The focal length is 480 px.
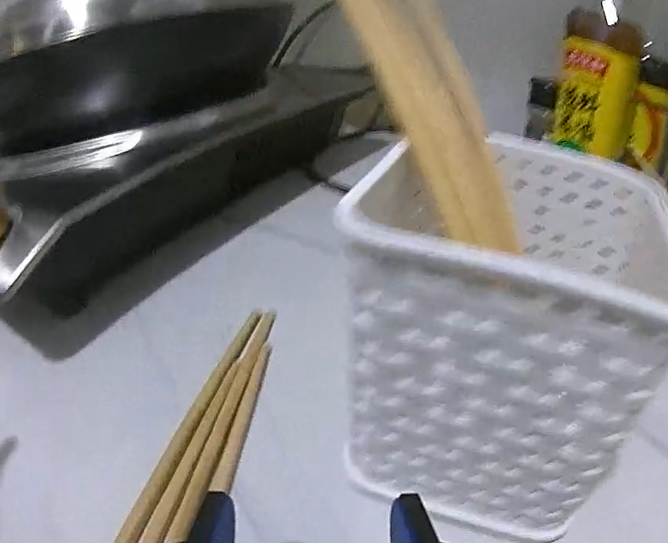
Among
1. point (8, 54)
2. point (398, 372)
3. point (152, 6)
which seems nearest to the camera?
point (398, 372)

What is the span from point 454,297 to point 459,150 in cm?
7.7

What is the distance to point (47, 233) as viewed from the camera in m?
0.22

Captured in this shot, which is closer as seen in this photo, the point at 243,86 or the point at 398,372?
the point at 398,372

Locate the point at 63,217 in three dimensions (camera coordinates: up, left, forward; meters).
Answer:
(0.035, 0.141, 0.226)

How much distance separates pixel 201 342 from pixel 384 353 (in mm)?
151

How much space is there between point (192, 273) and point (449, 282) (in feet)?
0.78

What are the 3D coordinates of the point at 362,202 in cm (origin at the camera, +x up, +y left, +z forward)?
(1.9, -0.8, 13.1)

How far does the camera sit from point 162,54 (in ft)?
0.92

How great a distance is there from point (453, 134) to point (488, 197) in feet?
0.09

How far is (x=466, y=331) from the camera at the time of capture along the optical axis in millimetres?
117

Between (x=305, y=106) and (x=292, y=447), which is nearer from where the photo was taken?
(x=292, y=447)

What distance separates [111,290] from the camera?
1.008 feet

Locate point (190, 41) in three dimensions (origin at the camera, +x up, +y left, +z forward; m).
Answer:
(0.158, 0.090, 0.285)

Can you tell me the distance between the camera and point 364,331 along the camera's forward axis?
0.440ft

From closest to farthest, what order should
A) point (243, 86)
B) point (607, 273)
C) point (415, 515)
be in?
point (415, 515) → point (607, 273) → point (243, 86)

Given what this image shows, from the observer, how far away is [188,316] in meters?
0.28

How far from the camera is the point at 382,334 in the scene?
5.16 inches

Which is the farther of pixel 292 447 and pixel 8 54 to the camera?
pixel 8 54

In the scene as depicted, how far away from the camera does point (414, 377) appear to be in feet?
0.44

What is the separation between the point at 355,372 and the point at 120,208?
0.19 metres

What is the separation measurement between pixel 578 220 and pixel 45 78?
308mm

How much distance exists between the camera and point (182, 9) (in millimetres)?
285
